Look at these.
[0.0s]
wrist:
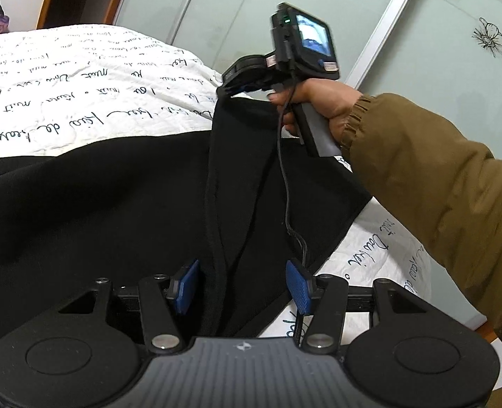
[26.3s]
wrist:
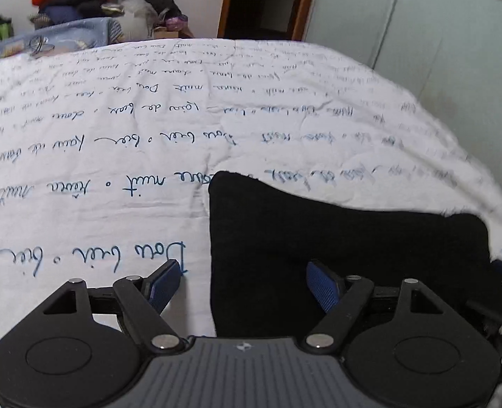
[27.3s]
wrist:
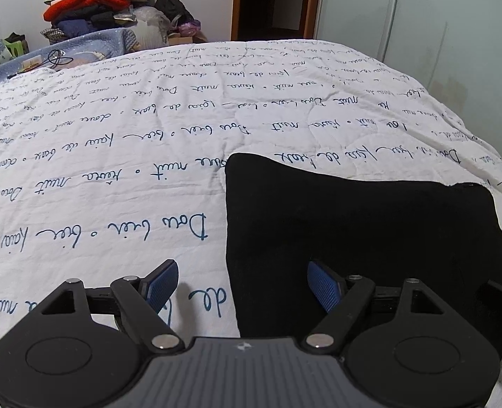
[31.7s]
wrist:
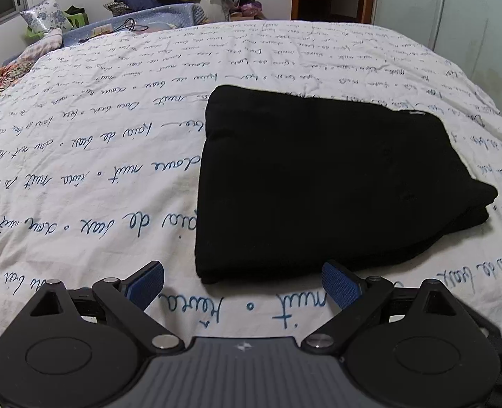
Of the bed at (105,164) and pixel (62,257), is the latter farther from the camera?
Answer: nope
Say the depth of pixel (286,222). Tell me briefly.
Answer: 171 mm.
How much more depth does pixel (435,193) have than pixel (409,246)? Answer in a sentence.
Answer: That's about 27 mm.
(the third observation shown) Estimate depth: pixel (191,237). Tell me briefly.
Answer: Looks like 191 mm.
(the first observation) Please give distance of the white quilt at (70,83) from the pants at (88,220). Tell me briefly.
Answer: approx 248 mm
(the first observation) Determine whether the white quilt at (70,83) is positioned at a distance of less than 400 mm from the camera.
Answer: yep
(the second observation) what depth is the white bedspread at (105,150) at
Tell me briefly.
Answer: About 223 mm.
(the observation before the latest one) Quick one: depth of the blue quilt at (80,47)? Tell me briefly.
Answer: About 844 mm.
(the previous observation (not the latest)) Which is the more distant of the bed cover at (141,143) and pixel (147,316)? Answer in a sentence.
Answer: It would be the bed cover at (141,143).
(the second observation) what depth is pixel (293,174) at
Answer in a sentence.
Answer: I'd estimate 244 mm.
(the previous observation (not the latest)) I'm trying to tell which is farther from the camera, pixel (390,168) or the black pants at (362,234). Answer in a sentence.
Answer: Pixel (390,168) is farther.
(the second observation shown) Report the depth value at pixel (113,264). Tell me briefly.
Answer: Estimated at 150 mm.
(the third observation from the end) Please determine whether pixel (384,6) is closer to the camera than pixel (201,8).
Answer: yep
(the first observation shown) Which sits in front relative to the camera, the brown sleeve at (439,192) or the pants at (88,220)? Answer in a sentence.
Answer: I'd say the pants.
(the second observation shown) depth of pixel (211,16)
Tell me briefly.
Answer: Around 2159 mm.
